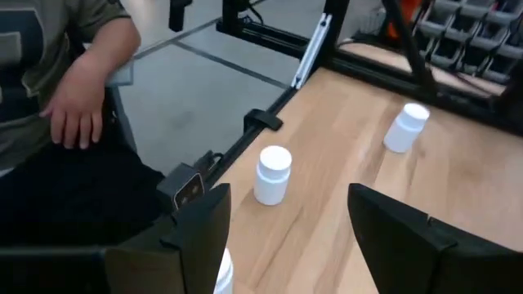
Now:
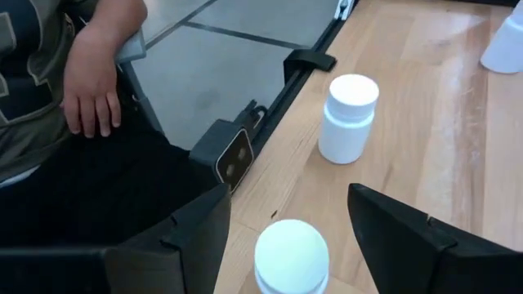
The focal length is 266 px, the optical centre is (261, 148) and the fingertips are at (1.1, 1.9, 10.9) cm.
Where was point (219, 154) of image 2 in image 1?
[177, 190]
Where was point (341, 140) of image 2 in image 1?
[267, 189]
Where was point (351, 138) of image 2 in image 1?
[274, 188]
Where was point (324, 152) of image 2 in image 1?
[256, 195]
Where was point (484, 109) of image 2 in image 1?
[374, 177]
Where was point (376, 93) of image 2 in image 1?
[289, 162]
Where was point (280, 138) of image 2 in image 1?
[228, 179]
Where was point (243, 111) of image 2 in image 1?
[201, 158]
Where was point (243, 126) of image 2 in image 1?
[198, 171]
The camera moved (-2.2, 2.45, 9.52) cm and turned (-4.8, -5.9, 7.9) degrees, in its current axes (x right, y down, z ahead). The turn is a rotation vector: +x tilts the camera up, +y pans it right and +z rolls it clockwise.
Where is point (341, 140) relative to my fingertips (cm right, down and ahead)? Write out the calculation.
Same point in image 1: (267, 189)
Lens distortion: small
Without the rotation = (267, 189) rotated by (4.8, 5.9, -7.9) degrees = (298, 164)
Disparity in x = 298 - 341 = -43 px
Pixels from centre = 298 - 261 = 37 px
Depth = (focal length * move right - pixels from centre * move ahead) / disparity = (266 * (-2.2) - 37 * 9.52) / (-43) = (-585.2 - 352.24) / (-43) = -937.44 / (-43) = 21.8 cm
Right of the camera = (x - centre x) * depth / focal length = (341 - 261) * 21.8 / 266 = 6.6 cm
Down from the camera = (y - centre y) * depth / focal length = (140 - 148) * 21.8 / 266 = -0.7 cm
Offset = (right, down, depth) - fingertips = (6.6, -0.7, 21.8) - (1.1, 1.9, 10.9) = (5.5, -2.6, 10.9) cm
Between the fingers? no
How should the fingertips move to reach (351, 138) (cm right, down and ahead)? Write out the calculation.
Same point in image 1: (274, 188)
Lens distortion: small
Without the rotation = (274, 188) rotated by (4.8, 5.9, -7.9) degrees = (305, 162)
Disparity in x = 305 - 351 = -46 px
Pixels from centre = 305 - 261 = 44 px
Depth = (focal length * move right - pixels from centre * move ahead) / disparity = (266 * (-2.2) - 44 * 9.52) / (-46) = (-585.2 - 418.88) / (-46) = -1004.08 / (-46) = 21.8 cm
Right of the camera = (x - centre x) * depth / focal length = (351 - 261) * 21.8 / 266 = 7.4 cm
Down from the camera = (y - centre y) * depth / focal length = (138 - 148) * 21.8 / 266 = -0.8 cm
Offset = (right, down, depth) - fingertips = (7.4, -0.8, 21.8) - (1.1, 1.9, 10.9) = (6.3, -2.7, 10.9) cm
Between the fingers? no
